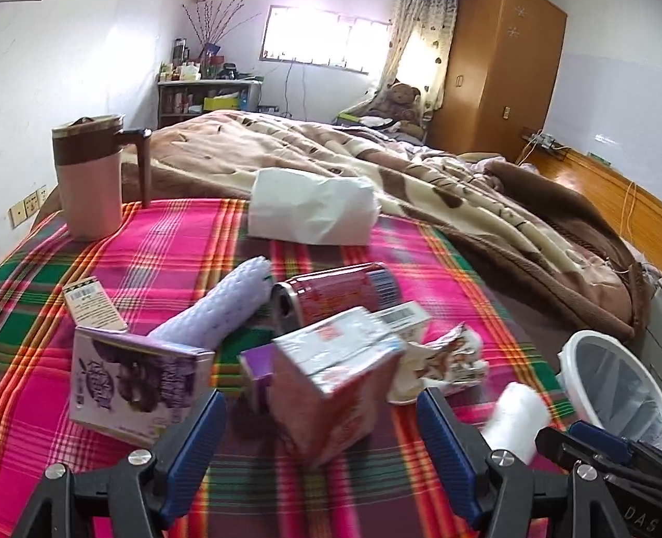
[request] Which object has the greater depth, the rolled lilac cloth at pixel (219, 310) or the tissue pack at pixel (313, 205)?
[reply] Probably the tissue pack.
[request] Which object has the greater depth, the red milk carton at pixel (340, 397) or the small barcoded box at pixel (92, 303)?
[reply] Probably the small barcoded box.
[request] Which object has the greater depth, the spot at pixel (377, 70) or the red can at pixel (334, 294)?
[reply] Probably the spot at pixel (377, 70).
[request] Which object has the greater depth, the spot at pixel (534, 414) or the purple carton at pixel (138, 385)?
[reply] Probably the spot at pixel (534, 414).
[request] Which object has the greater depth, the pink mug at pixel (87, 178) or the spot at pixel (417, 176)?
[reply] Probably the spot at pixel (417, 176).
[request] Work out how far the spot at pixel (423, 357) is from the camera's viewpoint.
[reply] About 19.4 centimetres.
